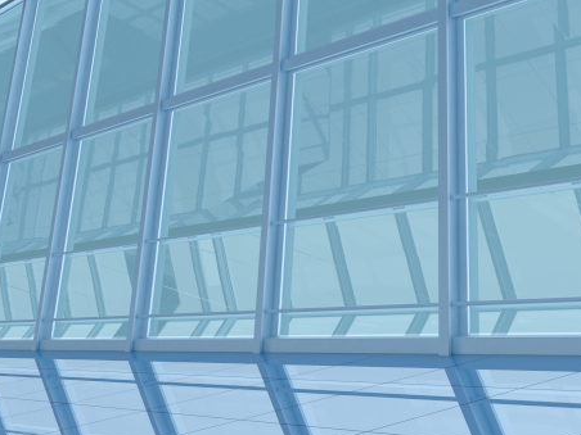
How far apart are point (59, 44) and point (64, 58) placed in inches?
23.8

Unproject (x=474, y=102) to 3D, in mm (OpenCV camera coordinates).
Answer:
(8700, -5422, 53432)

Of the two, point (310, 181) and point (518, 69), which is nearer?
point (310, 181)

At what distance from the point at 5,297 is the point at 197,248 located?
8821mm

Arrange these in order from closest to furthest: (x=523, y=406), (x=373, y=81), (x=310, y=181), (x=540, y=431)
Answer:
1. (x=540, y=431)
2. (x=523, y=406)
3. (x=310, y=181)
4. (x=373, y=81)

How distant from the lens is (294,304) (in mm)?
44797

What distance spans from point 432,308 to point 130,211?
666 inches

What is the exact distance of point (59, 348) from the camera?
11943 millimetres

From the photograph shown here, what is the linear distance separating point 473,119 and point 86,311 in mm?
24029

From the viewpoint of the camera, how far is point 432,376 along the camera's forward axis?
676cm

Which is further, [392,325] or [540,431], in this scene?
[392,325]

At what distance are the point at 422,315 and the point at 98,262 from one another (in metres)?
17.8

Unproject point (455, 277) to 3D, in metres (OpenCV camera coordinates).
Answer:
(1.06, 0.35, 7.74)

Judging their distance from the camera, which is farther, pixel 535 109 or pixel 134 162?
pixel 535 109

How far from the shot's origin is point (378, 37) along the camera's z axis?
8.63 m

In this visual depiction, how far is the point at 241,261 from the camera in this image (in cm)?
4256

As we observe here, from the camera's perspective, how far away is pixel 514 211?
53818 millimetres

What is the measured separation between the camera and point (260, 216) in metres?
43.8

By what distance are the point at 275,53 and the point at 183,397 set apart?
11.3 ft

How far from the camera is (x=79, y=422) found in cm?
672

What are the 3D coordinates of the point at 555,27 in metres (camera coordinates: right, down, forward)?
(13.35, -9.40, 56.21)

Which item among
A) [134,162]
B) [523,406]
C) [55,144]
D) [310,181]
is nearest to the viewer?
[523,406]

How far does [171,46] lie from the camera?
11318 millimetres
